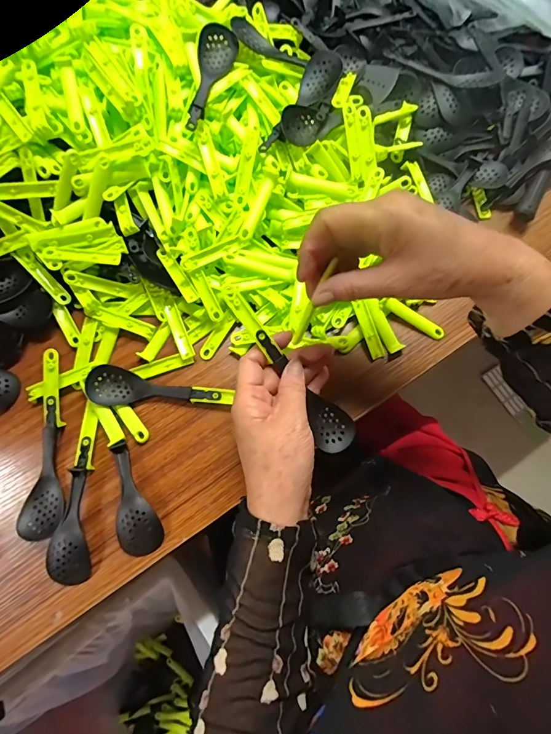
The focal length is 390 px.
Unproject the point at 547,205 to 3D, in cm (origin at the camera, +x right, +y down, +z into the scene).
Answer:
(31.4, -18.7, 44.5)

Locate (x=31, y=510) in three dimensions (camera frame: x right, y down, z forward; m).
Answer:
(-0.229, 0.135, 0.362)

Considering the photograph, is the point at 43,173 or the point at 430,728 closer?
the point at 430,728

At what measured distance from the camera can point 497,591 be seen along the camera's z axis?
0.237m

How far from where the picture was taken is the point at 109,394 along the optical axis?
38.6cm

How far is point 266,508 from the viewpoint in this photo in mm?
276

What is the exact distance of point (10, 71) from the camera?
0.380 meters

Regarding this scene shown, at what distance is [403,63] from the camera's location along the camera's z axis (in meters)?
0.434

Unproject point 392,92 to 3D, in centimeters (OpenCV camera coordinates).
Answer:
(13.3, -31.3, 43.9)

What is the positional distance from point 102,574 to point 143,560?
3.8cm

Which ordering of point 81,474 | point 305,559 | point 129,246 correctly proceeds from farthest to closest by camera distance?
point 129,246 → point 81,474 → point 305,559

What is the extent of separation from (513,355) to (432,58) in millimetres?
388

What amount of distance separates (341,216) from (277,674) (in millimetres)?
314

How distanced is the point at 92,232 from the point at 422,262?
32.4 cm

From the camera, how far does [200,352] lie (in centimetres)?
40.4

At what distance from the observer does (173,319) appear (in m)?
0.408

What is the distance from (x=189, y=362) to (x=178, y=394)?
0.038 metres

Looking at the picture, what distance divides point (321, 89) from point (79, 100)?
0.813ft

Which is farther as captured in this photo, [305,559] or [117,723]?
[117,723]

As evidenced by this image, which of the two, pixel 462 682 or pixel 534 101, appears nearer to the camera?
pixel 462 682

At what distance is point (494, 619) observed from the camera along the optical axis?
0.738ft

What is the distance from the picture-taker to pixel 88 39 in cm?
38.5

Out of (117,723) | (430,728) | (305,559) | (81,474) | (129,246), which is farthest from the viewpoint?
(117,723)
